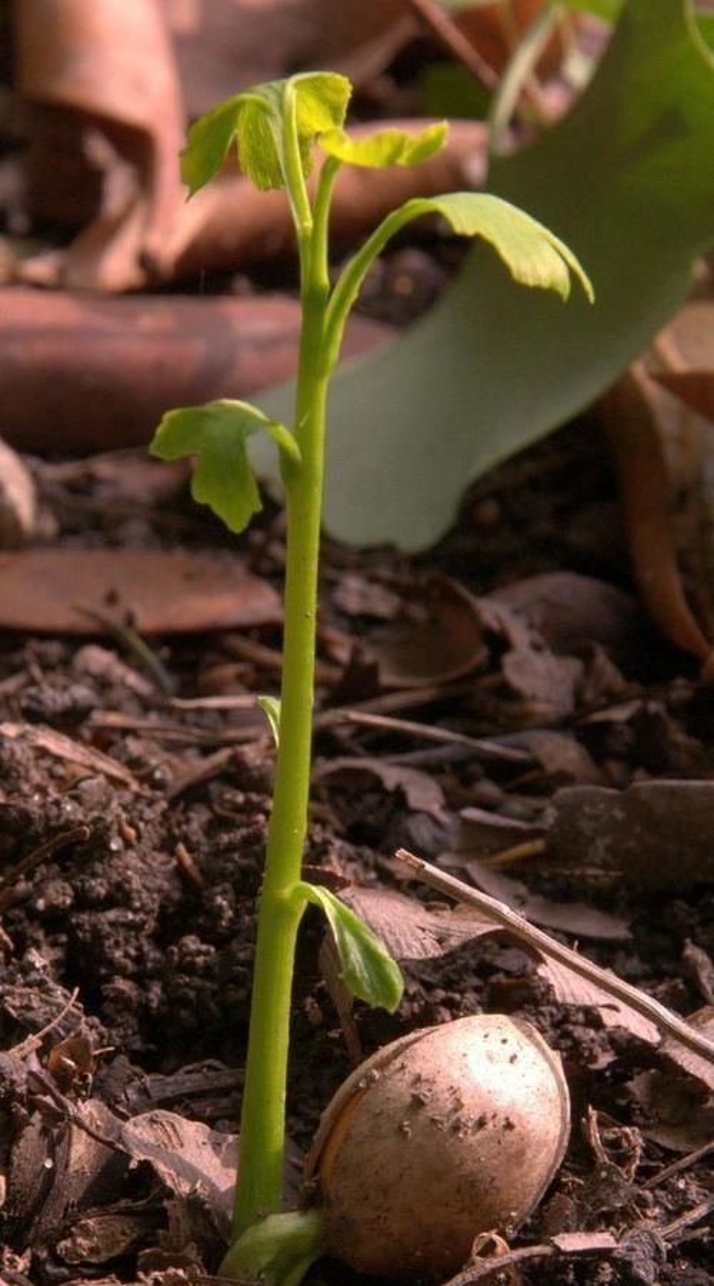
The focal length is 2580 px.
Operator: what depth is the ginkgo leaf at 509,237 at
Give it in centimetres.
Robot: 17.4 cm
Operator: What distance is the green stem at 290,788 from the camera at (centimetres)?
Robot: 18.4 cm
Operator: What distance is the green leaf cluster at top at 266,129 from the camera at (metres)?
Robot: 0.182 m
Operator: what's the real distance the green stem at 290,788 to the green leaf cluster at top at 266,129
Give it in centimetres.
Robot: 4.7 cm
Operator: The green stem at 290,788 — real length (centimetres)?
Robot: 7.0 cm
